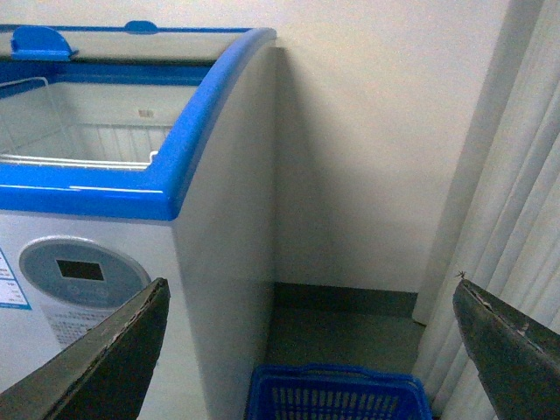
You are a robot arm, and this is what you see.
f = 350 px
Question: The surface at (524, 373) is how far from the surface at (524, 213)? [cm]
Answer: 51.5 cm

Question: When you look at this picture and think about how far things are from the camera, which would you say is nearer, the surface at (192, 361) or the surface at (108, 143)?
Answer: The surface at (192, 361)

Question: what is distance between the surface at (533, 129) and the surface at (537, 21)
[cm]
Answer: 17.6 cm

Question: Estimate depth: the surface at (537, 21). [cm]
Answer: 50.7 cm

